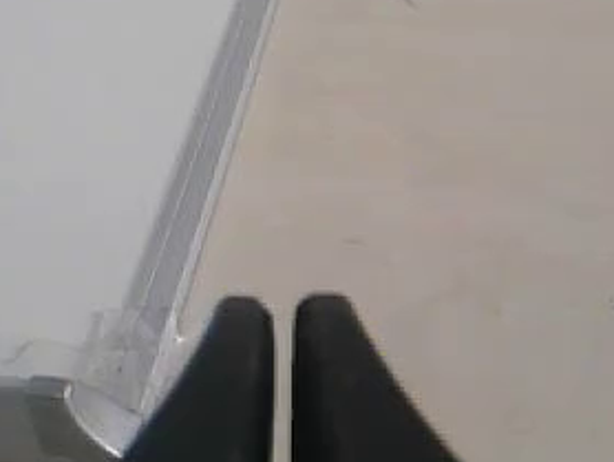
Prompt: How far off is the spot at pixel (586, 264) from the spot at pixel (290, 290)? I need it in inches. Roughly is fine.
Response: The segment joining the spot at pixel (290, 290) and the spot at pixel (586, 264) has a length of 4 inches.

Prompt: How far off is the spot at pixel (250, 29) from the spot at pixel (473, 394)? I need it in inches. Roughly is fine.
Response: The segment joining the spot at pixel (473, 394) and the spot at pixel (250, 29) has a length of 8 inches.

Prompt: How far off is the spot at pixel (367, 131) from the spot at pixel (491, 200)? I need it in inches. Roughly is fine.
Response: The segment joining the spot at pixel (491, 200) and the spot at pixel (367, 131) has a length of 2 inches.

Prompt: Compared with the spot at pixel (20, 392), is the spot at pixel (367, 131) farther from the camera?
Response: Yes.

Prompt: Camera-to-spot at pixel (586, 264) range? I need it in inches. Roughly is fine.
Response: The distance between the lens and the spot at pixel (586, 264) is 14 inches.

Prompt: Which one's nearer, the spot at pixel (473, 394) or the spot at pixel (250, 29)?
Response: Measured from the camera, the closer of the spot at pixel (473, 394) and the spot at pixel (250, 29) is the spot at pixel (473, 394).

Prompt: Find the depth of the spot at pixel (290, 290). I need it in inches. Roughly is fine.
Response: The estimated depth of the spot at pixel (290, 290) from the camera is 14 inches.

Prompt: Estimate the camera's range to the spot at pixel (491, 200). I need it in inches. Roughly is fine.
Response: The spot at pixel (491, 200) appears at a camera distance of 15 inches.

